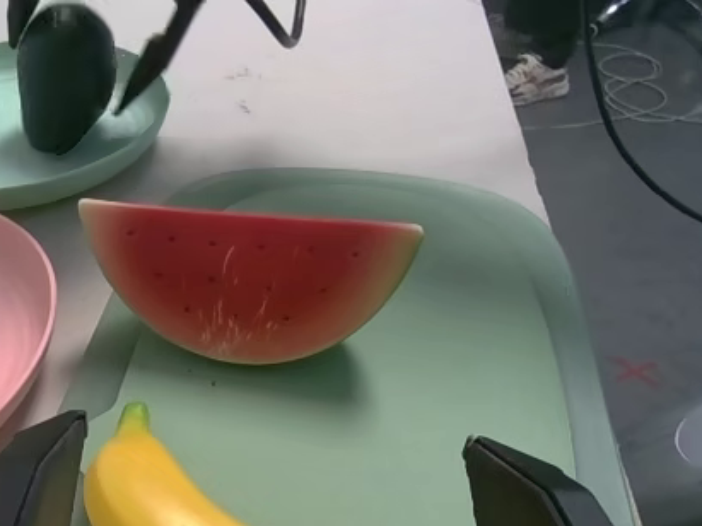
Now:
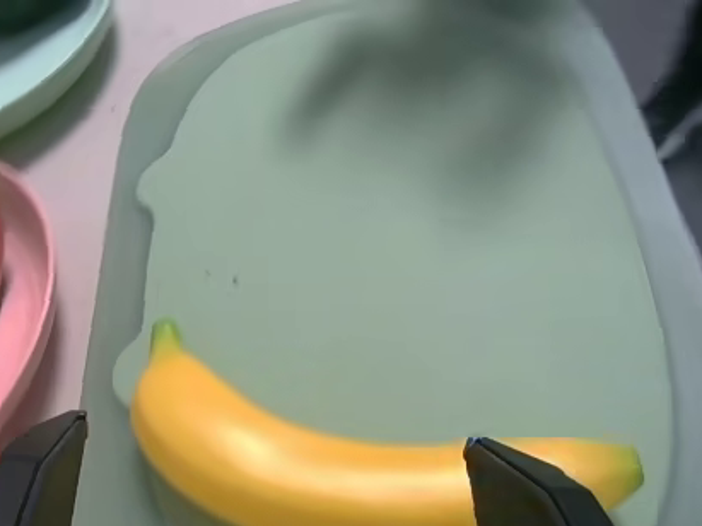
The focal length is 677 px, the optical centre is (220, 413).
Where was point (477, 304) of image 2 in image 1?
[423, 456]
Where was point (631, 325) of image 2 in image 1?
hidden
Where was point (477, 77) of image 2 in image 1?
[457, 267]
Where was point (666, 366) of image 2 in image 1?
out of view
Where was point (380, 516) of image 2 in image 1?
out of view
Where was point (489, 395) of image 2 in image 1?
out of view
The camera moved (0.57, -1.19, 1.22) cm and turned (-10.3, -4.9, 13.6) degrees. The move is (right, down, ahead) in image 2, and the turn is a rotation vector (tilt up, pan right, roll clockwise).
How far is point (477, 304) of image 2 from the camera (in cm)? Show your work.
Match in image 1: (423, 456)
Lens distortion: small
Without the rotation = (423, 456) rotated by (10.3, 4.9, -13.6) degrees = (480, 276)
Shift in y = 276 - 304 = -28 px
Pixels from centre = 276 - 413 = -137 px
Depth = (focal length · move down - pixels from centre · move ahead) / shift = (677 · (-1.19) - (-137) · 1.22) / (-28) = (-805.63 - (-167.14)) / (-28) = -638.49 / (-28) = 22.8 cm
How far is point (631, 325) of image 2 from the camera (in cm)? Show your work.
Match in image 1: hidden, so can't triangulate
Depth by eye ≈ 21.9 cm
